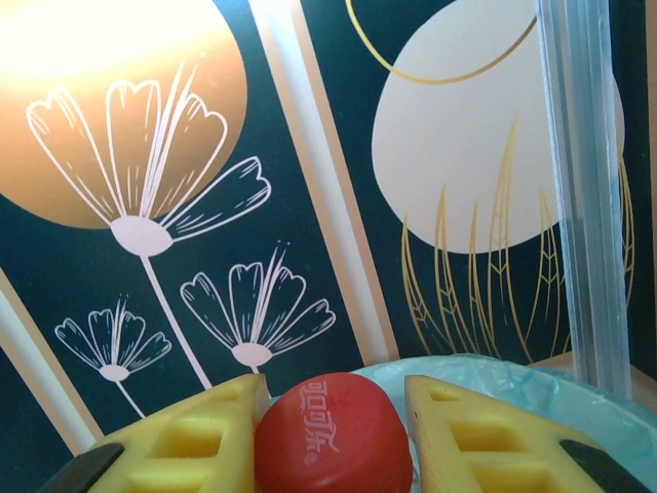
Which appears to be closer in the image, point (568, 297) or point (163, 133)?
point (163, 133)

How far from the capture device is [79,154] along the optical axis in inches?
14.43

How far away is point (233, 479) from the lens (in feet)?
0.187

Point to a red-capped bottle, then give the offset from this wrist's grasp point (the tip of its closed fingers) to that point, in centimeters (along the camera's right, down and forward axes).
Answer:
(331,447), offset (-0.2, -0.2, -2.7)

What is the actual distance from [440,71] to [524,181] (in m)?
0.145

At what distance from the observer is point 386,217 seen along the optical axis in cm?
41.9

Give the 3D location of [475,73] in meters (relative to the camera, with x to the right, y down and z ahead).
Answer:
(0.141, -0.169, 0.384)

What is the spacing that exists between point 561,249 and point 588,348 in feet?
0.431

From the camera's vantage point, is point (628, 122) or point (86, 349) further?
point (86, 349)

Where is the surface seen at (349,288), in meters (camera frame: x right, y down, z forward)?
(0.023, 0.040, 0.438)

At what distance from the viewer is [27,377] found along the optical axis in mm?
427

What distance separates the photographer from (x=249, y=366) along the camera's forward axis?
0.454 metres

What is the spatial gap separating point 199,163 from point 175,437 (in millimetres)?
348

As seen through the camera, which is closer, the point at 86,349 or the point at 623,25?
the point at 623,25

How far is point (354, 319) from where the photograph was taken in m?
0.451

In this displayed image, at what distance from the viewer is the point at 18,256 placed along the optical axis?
1.273 ft

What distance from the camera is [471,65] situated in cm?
38.1

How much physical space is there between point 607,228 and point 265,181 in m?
0.350
